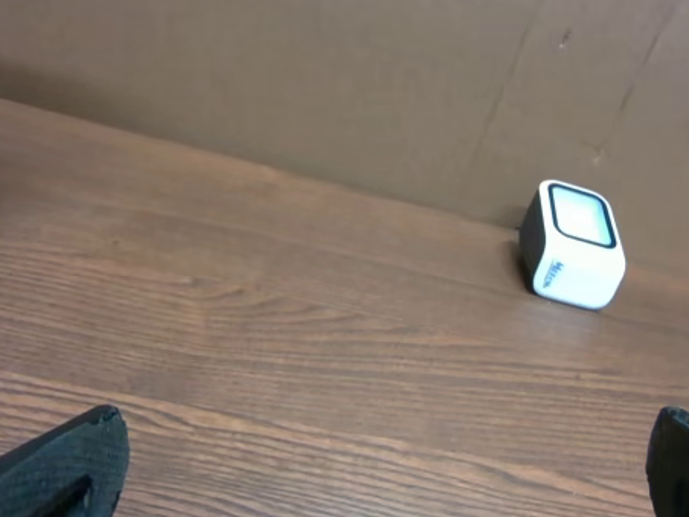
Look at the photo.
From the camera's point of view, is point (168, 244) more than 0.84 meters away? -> no
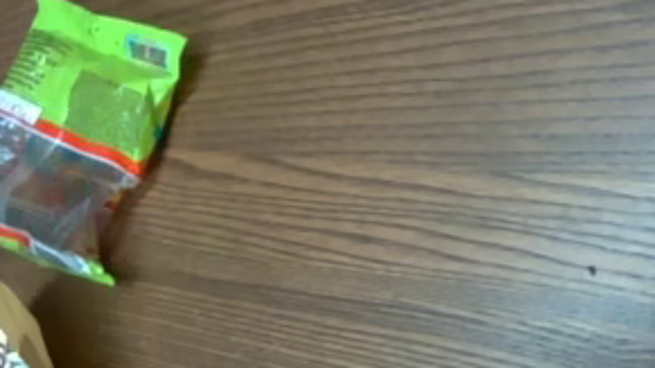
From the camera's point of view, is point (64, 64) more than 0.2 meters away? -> yes
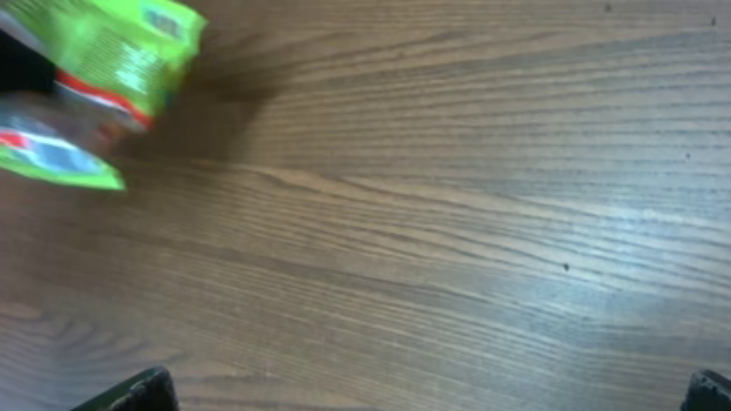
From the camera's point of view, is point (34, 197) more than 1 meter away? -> no
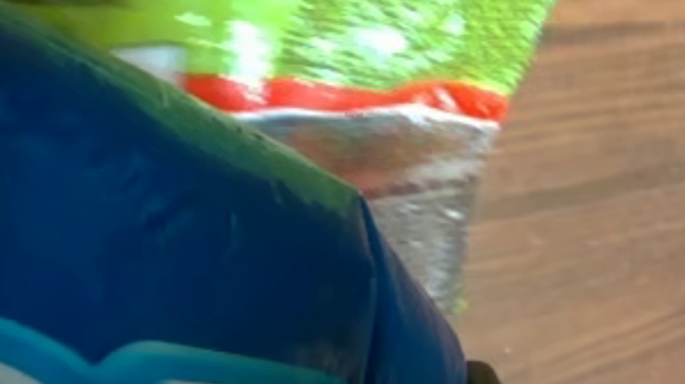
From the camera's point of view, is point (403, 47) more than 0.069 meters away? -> yes
